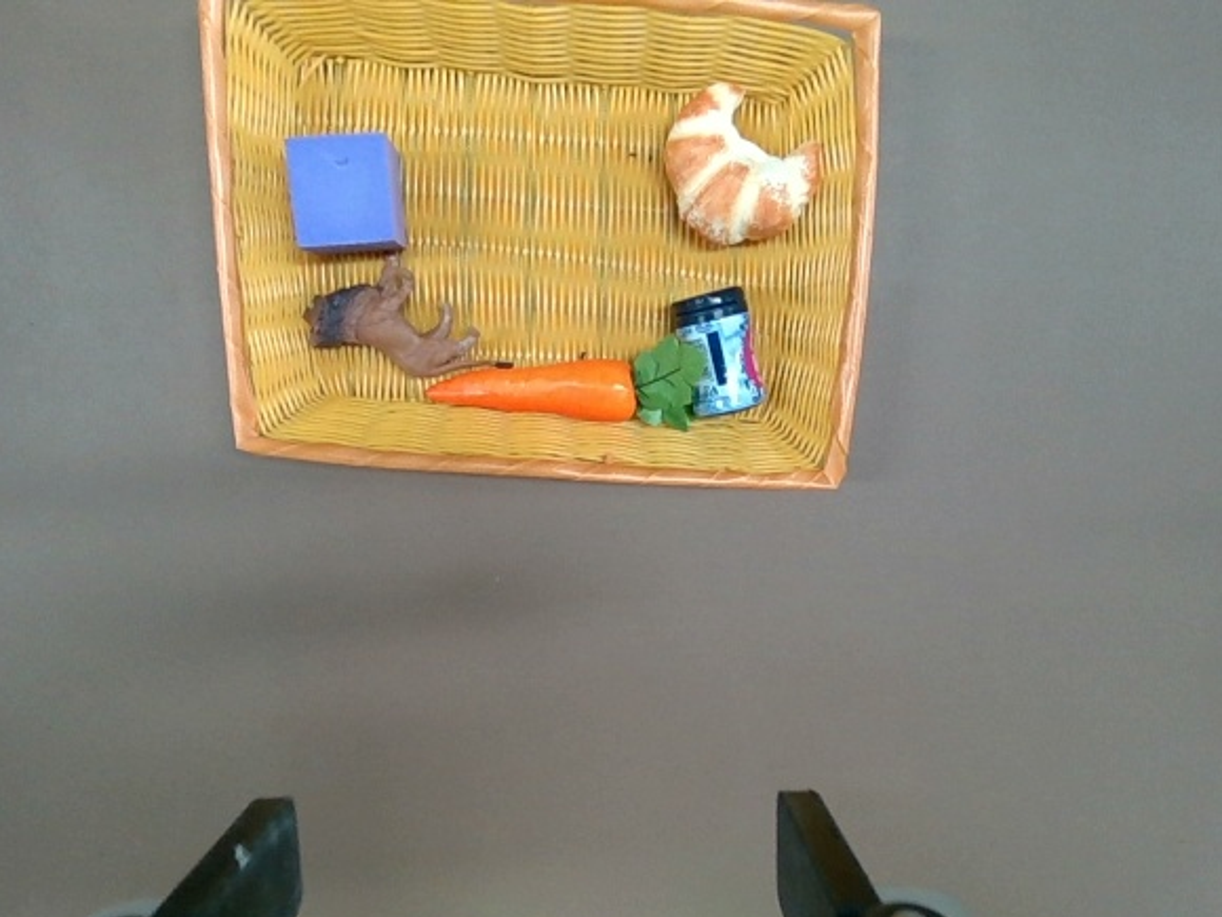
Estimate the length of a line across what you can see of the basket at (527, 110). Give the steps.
Actual size ≈ 39.5 cm
Edges: (218, 243), (871, 243)
Size in the image = 871 - 218 = 653 px
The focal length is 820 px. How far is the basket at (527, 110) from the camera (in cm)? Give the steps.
Distance = focal length · actual size / size in the image = 820 · 39.5 / 653 = 49.6 cm
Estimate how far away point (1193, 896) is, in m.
0.668
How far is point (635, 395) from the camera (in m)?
0.547
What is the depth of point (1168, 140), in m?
0.544
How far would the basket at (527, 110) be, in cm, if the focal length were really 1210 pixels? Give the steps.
Distance = focal length · actual size / size in the image = 1210 · 39.5 / 653 = 73.2 cm
